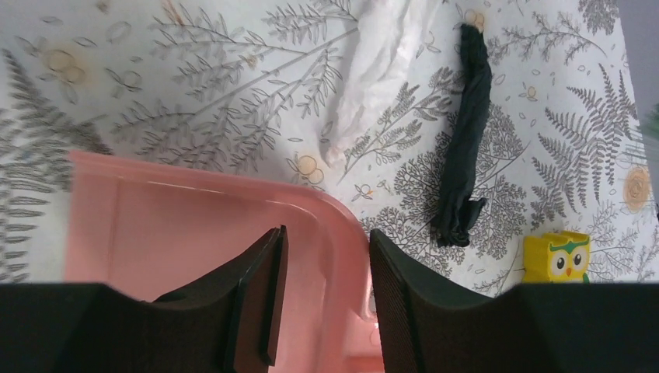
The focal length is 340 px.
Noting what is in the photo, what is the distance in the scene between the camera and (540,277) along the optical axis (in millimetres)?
233

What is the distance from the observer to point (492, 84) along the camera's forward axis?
0.713 ft

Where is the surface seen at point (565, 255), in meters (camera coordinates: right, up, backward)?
(0.165, -0.046, -0.233)

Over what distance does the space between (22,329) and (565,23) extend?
321mm

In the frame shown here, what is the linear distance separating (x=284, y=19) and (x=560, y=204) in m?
0.240

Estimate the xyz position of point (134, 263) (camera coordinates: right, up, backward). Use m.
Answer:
(-0.085, -0.032, -0.143)

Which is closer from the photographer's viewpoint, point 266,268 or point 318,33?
point 266,268

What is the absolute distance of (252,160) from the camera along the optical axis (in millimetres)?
161

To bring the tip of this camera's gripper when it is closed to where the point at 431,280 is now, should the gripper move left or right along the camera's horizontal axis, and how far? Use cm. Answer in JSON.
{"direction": "right", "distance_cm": 2.8}

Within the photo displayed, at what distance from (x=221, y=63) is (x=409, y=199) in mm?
125

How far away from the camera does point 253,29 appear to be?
156 millimetres

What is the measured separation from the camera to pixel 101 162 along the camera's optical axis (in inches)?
5.30

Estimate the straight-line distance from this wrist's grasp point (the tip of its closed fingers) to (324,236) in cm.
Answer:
2.5

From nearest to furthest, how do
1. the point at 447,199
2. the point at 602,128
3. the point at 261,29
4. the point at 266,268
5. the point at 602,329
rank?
the point at 602,329
the point at 266,268
the point at 261,29
the point at 447,199
the point at 602,128

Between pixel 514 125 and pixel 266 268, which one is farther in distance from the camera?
pixel 514 125

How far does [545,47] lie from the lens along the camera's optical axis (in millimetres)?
235

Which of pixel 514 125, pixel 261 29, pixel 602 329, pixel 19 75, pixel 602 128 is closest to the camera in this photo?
pixel 602 329

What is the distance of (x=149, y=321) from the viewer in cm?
4.3

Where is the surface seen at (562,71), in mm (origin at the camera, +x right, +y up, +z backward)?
(171, 87, -244)

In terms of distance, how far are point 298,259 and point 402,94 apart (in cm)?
10.9

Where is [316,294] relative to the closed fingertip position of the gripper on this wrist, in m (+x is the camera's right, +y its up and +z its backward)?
(-0.005, -0.036, -0.026)

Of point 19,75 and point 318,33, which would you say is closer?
point 19,75

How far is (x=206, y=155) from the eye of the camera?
152 mm

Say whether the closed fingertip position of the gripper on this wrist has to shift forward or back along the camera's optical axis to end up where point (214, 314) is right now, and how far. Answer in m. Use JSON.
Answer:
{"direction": "back", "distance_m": 0.092}

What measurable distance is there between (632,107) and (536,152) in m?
0.125

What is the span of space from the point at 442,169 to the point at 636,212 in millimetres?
228

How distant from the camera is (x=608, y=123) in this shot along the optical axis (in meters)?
0.272
